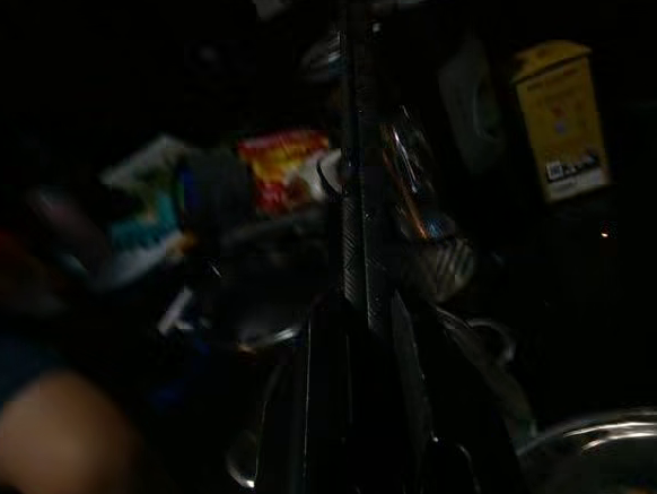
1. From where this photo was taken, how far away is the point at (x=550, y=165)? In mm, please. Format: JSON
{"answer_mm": 452}
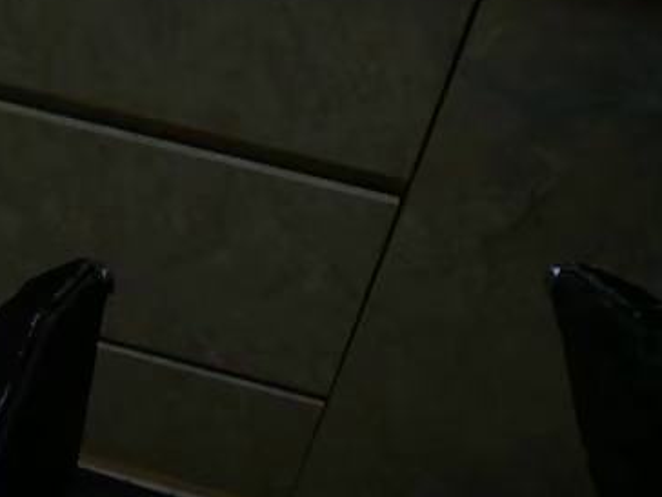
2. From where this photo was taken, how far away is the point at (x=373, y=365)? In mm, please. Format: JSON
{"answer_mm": 557}
